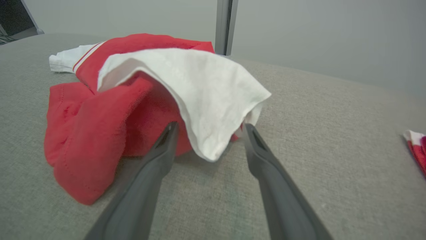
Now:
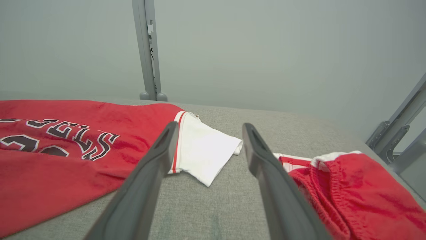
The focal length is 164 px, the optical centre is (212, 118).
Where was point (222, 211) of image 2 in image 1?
[360, 184]
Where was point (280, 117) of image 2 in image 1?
[395, 94]
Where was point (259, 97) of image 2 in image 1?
[346, 73]
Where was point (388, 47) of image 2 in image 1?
out of view
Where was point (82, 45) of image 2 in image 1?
out of view
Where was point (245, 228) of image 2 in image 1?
[392, 209]
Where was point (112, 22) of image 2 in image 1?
out of view
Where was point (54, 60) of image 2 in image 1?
[133, 12]
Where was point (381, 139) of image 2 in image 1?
out of view
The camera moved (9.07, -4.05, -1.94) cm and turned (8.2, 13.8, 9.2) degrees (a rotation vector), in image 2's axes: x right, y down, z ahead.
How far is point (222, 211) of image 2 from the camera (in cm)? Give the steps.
In image 1: (360, 184)
Lens distortion: too large to triangulate
Estimated depth ≈ 17.5 cm
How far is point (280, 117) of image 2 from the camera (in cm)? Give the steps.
In image 1: (395, 94)
Lens distortion: too large to triangulate
Estimated depth ≈ 37.3 cm
